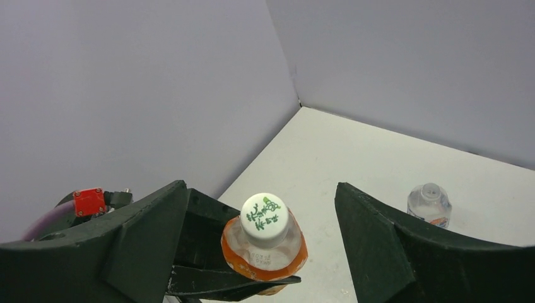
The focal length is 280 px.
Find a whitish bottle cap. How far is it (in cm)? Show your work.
Pixel: (264, 216)
Edge pixels: (240, 220), (288, 220)
Size in the image = 288 − 240 = 48 px
Physical size ≈ 2.9 cm
Depth = focal length × physical size / size in the image = 280 × 2.9 / 48 = 16.9 cm
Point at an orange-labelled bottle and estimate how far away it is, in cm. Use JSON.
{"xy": [262, 240], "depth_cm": 16.4}
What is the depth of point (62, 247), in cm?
5.9
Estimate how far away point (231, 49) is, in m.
0.756
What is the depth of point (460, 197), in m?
0.635
